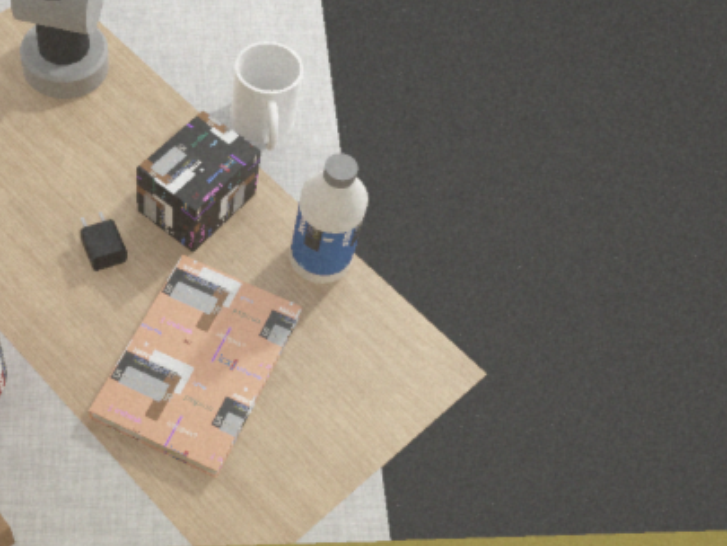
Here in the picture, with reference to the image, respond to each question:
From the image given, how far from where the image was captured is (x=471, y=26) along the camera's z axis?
8.790 feet

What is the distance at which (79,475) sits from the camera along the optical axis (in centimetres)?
101.5

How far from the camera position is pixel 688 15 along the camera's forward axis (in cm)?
279.6

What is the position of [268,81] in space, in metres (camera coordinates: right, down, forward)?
(-0.103, -0.208, 1.262)

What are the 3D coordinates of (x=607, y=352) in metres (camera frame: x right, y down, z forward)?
(0.458, 0.152, 2.271)

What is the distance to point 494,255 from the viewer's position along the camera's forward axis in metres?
2.350

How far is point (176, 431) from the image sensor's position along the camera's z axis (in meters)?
1.033

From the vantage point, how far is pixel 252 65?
4.045 ft

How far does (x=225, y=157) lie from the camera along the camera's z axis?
113.3 cm

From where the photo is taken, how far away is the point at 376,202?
2.377 meters

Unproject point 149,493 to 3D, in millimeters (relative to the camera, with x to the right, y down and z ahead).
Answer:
(-189, 196, 1016)

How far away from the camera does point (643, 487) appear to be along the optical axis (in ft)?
6.995
